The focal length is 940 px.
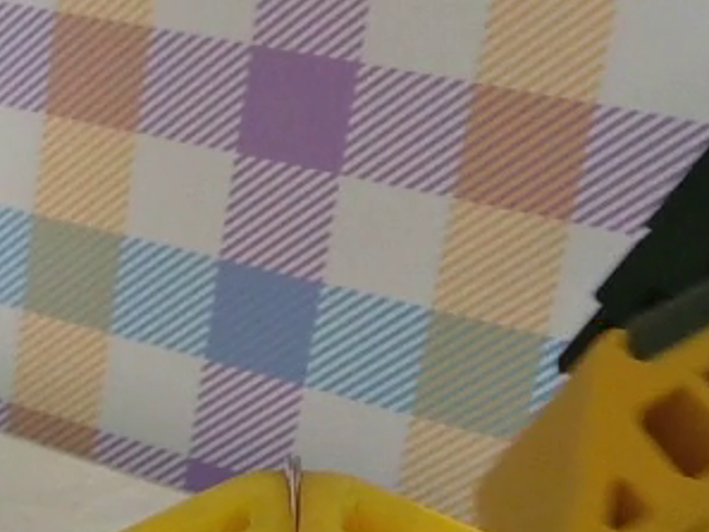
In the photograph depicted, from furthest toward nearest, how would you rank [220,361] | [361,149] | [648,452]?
1. [220,361]
2. [361,149]
3. [648,452]

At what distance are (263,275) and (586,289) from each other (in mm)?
249

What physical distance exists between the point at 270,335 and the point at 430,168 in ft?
0.622

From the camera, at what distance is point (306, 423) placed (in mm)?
778

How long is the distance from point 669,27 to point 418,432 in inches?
14.03

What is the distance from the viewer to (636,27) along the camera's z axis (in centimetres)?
66.1

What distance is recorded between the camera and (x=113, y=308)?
0.799m

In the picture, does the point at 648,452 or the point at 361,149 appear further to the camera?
the point at 361,149

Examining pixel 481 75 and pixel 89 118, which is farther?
pixel 89 118

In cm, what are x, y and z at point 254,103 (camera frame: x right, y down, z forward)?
(-8.0, -13.0, 73.5)

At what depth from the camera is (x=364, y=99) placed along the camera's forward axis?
715 mm

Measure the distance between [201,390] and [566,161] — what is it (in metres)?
0.351

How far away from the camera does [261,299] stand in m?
0.767

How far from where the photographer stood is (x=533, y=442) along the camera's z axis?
0.129 m

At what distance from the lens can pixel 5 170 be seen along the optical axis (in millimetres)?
796

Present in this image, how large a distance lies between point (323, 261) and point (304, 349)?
7.5 cm

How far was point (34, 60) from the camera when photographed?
30.28 inches

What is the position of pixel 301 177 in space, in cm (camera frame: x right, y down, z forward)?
(-4.2, -7.1, 73.9)

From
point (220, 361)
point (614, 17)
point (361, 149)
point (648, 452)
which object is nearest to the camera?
point (648, 452)

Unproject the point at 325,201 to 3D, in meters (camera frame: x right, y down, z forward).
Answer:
(-0.023, -0.052, 0.738)

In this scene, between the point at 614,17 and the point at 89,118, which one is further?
the point at 89,118

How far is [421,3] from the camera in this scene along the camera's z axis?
690 mm

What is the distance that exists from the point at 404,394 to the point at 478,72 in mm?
256
